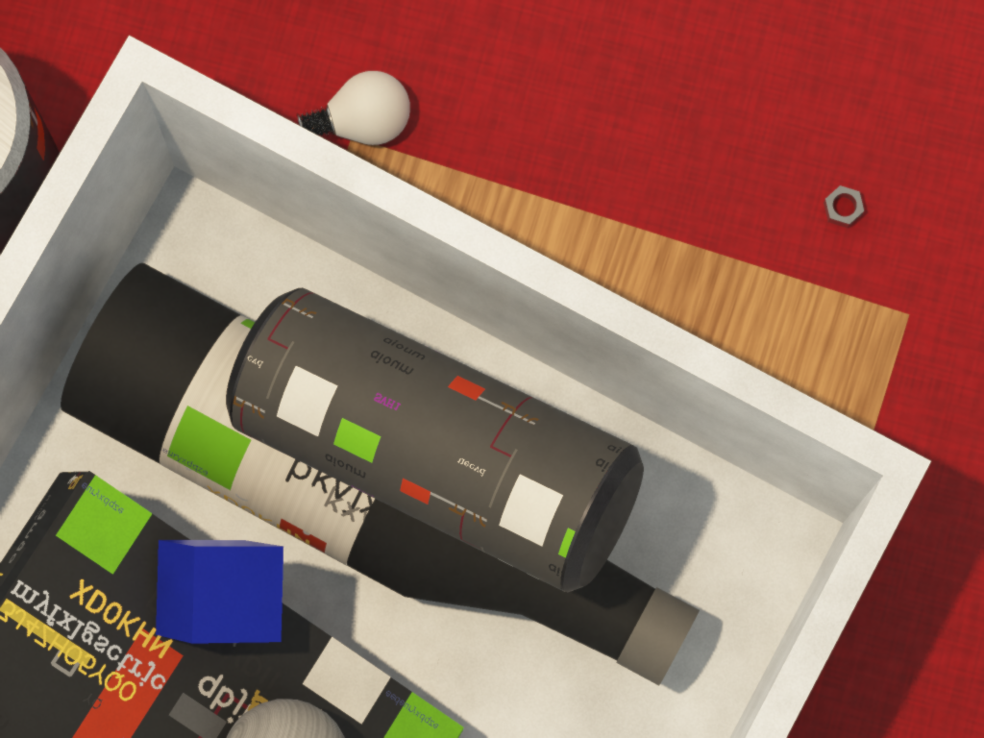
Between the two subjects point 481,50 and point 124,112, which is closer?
point 124,112

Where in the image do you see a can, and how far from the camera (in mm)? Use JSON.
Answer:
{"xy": [434, 438], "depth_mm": 1044}

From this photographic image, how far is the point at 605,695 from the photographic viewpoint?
3.778 ft

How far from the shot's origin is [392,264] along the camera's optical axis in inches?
45.10

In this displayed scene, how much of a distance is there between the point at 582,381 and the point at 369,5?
164 mm

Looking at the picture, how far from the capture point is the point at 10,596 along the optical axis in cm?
105.8

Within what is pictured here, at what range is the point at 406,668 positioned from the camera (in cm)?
115.3

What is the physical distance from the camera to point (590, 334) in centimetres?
108.0

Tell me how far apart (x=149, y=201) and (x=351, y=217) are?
105 millimetres

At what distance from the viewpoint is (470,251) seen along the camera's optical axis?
1.061m

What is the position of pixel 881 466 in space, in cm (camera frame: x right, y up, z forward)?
(12.7, -3.2, 104.8)

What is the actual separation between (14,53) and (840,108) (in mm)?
307

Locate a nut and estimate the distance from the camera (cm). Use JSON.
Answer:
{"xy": [852, 198], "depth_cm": 118.3}

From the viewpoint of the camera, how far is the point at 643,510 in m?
1.163

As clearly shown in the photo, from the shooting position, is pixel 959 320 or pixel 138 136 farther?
pixel 959 320

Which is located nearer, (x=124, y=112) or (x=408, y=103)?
(x=124, y=112)

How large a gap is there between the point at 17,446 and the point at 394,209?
7.54 inches

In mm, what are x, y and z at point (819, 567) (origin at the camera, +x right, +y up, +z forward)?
(118, -71, 1160)

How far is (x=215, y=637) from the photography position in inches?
41.22
